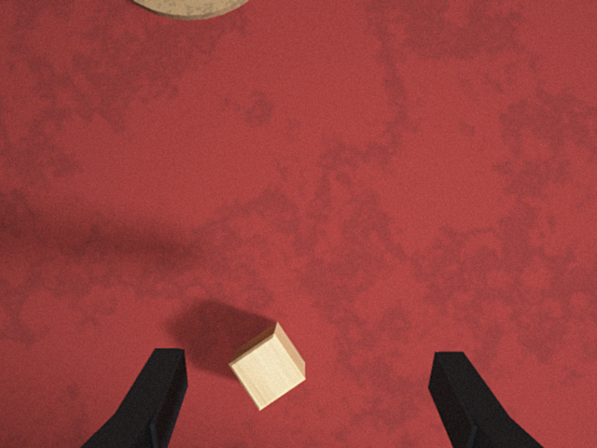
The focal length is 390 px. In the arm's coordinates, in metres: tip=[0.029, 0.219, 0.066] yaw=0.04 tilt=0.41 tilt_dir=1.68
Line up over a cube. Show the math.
Cube: pixel (268, 366)
Where the gripper would land: (307, 321)
Gap right in the picture: about -0.017 m
Gap up in the picture: about -0.013 m
Picture right, in the arm's axes = (cos(yaw), sin(yaw)) = (cos(0.04), sin(0.04)) = (0.999, 0.040)
Picture up, in the arm's axes = (-sin(yaw), cos(yaw)) = (-0.040, 0.999)
Move = gap right * picture right + gap up * picture up = -0.017 * (0.999, 0.040) + (-0.013) * (-0.040, 0.999) = (-0.016, -0.014) m
Target = tip + move = (0.029, 0.219) + (-0.016, -0.014) = (0.013, 0.205) m
Distance to move = sqrt((-0.016)^2 + (-0.014)^2) = 0.021 m
Lined up before moving (within 0.02 m)? 0.021 >= 0.02, so no
